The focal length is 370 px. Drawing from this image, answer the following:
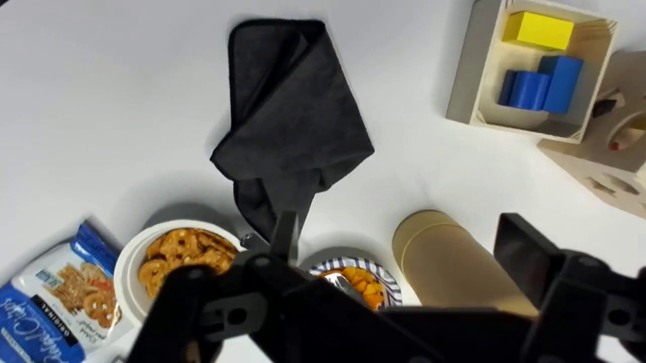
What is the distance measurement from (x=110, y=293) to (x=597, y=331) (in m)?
0.478

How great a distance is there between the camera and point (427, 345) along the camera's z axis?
0.081 meters

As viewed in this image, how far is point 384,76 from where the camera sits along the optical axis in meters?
0.425

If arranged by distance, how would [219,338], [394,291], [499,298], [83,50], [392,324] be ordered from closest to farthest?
[392,324]
[219,338]
[499,298]
[83,50]
[394,291]

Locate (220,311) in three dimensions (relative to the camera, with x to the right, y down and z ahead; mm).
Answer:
(-31, 38, 110)

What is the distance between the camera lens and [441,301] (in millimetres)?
337

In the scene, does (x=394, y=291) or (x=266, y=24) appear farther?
(x=394, y=291)

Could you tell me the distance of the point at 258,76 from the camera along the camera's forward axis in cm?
40.8

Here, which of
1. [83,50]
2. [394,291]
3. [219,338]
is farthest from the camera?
[394,291]

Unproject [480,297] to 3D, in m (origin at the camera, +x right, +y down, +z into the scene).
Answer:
(0.126, 0.092, 0.299)

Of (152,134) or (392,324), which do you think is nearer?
(392,324)

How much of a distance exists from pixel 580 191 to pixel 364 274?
306 mm

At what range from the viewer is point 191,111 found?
1.364ft

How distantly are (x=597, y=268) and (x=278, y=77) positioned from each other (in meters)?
0.348

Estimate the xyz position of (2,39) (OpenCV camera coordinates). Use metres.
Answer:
(-0.332, -0.148, 0.382)

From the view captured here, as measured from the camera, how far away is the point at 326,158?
428 millimetres

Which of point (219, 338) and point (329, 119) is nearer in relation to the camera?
point (219, 338)

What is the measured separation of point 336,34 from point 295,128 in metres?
0.112

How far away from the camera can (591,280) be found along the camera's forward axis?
106 millimetres

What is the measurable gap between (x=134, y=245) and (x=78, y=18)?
0.791 ft

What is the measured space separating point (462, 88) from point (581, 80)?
128 millimetres

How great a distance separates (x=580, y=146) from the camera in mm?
406

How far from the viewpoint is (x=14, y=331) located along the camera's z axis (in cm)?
41.8
